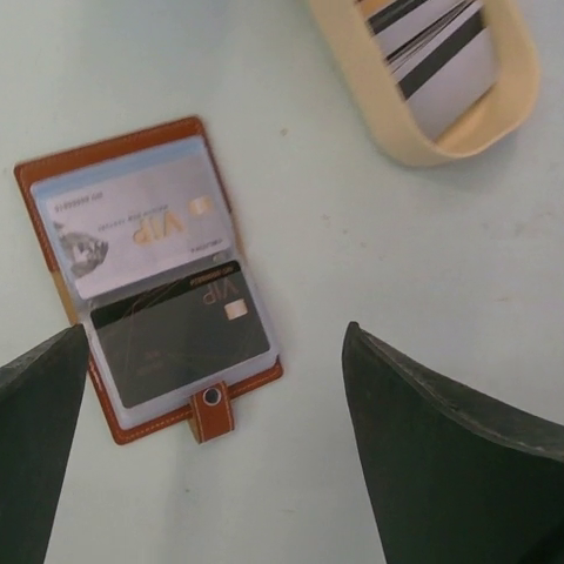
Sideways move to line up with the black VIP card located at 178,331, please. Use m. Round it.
For the black VIP card located at 178,331: 0.02 m to the left.
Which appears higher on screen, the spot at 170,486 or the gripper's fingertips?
The gripper's fingertips are higher in the camera image.
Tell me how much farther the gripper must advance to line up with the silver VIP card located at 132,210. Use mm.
Close to 115 mm.
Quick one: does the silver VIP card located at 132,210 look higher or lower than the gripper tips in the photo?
The silver VIP card located at 132,210 is higher in the photo.
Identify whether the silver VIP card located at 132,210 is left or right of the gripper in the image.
Left, as far as I can tell.
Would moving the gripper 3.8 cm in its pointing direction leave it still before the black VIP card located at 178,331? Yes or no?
Yes.
